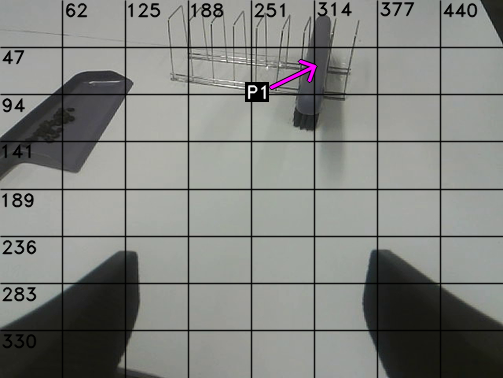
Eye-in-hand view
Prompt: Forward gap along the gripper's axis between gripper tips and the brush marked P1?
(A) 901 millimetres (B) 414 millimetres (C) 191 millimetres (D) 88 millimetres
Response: B

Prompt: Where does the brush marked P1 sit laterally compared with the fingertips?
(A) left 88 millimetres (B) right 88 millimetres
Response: B

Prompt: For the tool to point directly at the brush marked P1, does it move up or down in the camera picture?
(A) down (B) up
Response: B

